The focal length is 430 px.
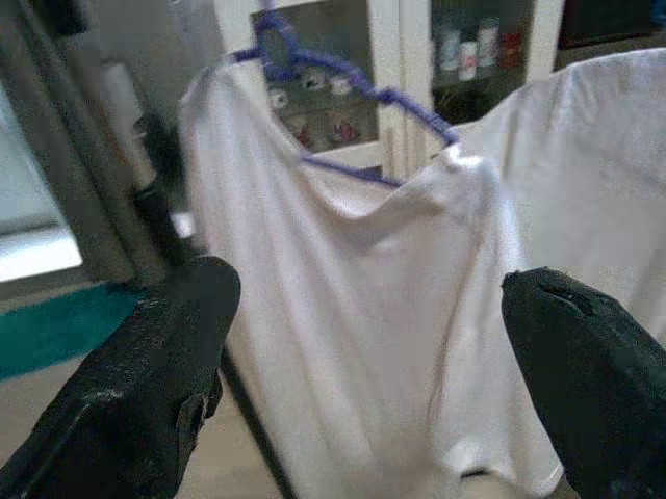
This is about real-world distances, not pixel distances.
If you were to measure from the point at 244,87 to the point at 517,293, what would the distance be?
0.967 ft

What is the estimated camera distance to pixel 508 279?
0.100 m

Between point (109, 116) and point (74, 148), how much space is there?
0.381 ft

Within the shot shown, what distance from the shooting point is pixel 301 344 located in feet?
1.436

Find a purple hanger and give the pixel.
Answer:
(387,96)

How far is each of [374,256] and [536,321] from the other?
22.7 centimetres

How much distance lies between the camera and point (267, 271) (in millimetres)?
410

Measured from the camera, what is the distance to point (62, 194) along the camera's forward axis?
106.3 centimetres

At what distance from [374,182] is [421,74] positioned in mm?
744

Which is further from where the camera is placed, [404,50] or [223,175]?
[404,50]

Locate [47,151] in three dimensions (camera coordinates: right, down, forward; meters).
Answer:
(-0.685, -0.247, 1.005)

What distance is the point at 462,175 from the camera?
0.233 meters

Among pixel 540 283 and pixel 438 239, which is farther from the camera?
pixel 438 239

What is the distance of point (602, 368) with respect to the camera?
0.069m

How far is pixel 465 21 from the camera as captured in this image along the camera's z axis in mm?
911

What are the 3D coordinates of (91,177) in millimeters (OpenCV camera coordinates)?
(-626, -199, 1083)

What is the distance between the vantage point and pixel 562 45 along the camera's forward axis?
97.5 centimetres

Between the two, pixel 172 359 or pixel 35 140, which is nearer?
pixel 172 359
